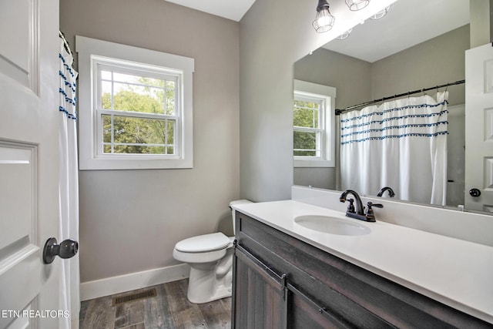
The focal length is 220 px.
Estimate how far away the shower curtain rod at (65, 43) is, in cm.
144.7
